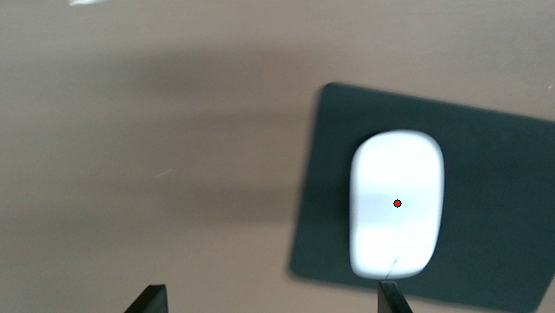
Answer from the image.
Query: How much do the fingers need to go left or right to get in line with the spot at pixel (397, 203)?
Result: 0.079 metres right.
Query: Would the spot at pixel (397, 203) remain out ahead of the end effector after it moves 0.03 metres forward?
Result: Yep.
